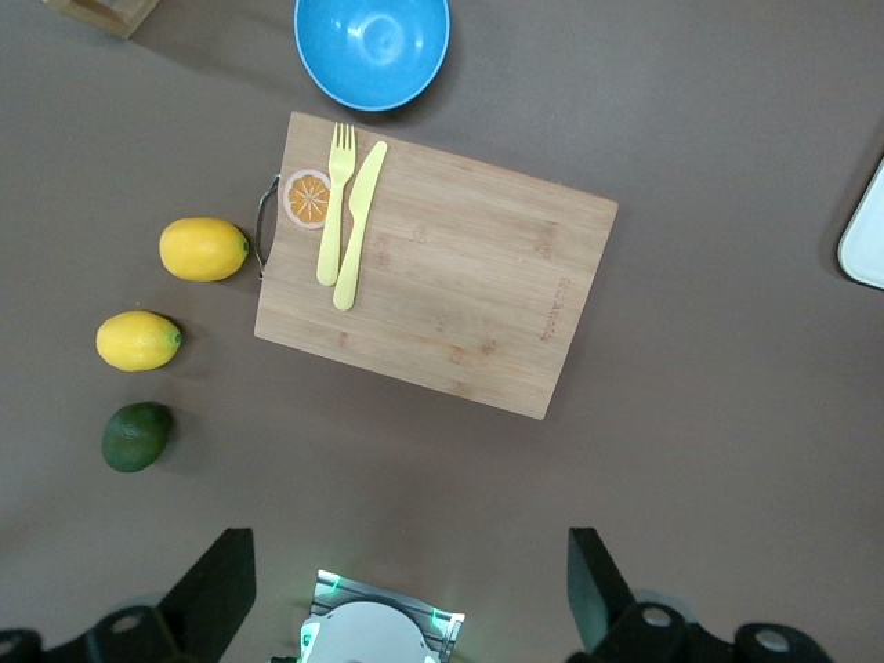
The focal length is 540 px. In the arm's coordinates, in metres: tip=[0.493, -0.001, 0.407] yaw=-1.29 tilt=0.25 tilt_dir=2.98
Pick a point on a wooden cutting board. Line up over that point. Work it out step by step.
Wooden cutting board: pixel (456, 276)
Spot straight below the gripper: (478, 276)
Error right in the image ≈ -0.022 m
Error up in the image ≈ 0.000 m
Image right, in the arm's axes = (cos(yaw), sin(yaw)) = (cos(-1.29), sin(-1.29)) = (0.277, -0.961)
Image up, in the arm's axes = (-sin(yaw), cos(yaw)) = (0.961, 0.277)
Move = error right × image right + error up × image up = -0.022 × (0.277, -0.961) + 0.000 × (0.961, 0.277) = (-0.006, 0.021) m
Target = tip + move = (0.493, -0.001) + (-0.006, 0.021) = (0.487, 0.020) m
Length of the move = √((-0.006)² + 0.021²) = 0.022 m
Already lined up (within 0.02 m)? 0.022 ≥ 0.02, so no
